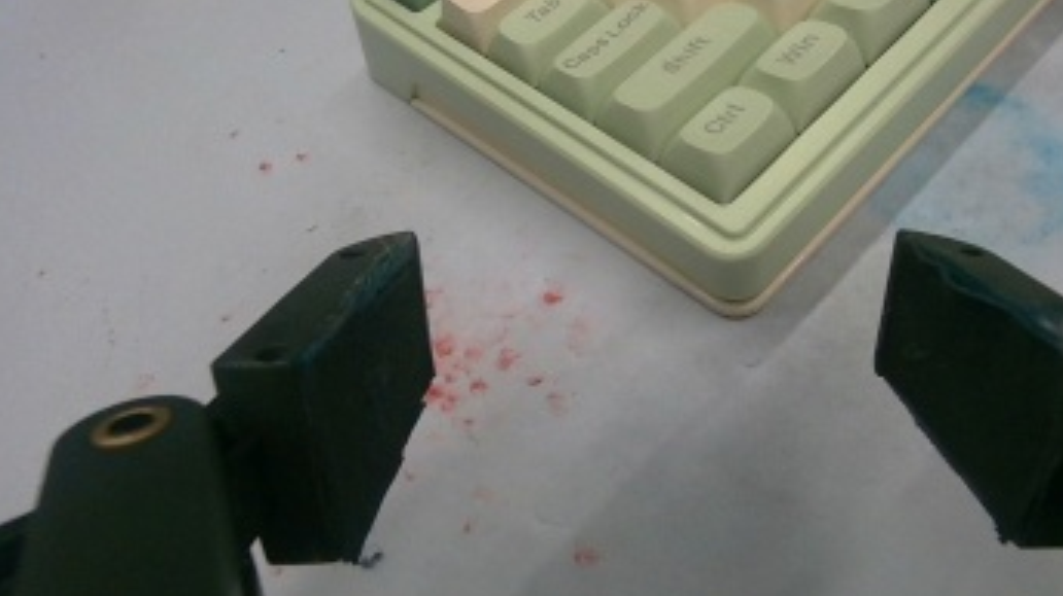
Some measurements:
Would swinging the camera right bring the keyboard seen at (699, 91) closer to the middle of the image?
yes
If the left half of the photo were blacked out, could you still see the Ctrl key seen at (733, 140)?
yes
